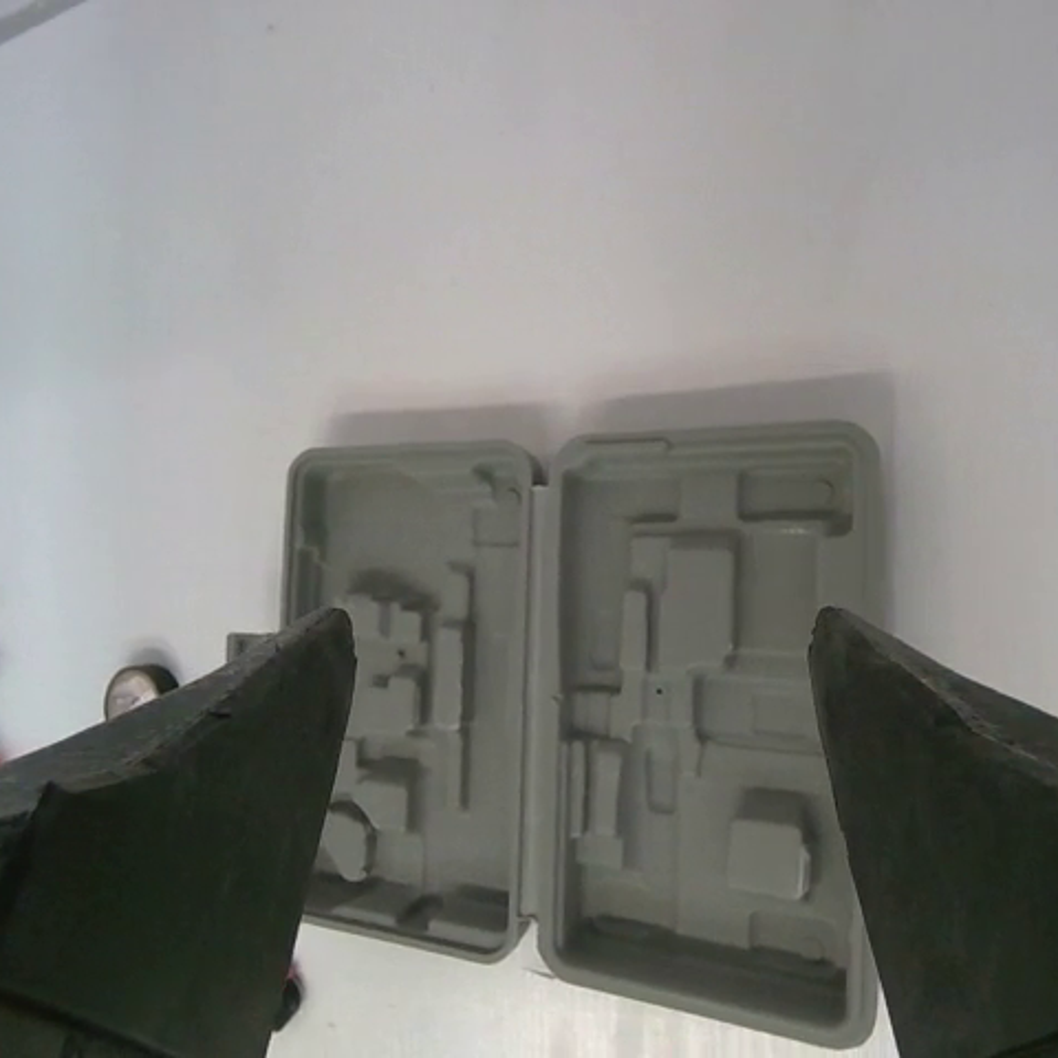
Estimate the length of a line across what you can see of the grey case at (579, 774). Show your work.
Physical size ~ 20.2 cm
Opposite edges: (577, 983), (583, 439)
Size in the image = sqrt((583 - 577)**2 + (983 - 439)**2) = 544 px
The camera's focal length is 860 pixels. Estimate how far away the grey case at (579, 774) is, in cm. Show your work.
Distance from the camera = focal length * physical size / size in the image = 860 * 20.2 / 544 = 31.9 cm
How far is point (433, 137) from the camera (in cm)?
39.7
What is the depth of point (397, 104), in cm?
40.8
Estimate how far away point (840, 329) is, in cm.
31.4
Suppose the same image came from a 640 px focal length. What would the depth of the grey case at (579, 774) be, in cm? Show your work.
Distance from the camera = focal length * physical size / size in the image = 640 * 20.2 / 544 = 23.8 cm
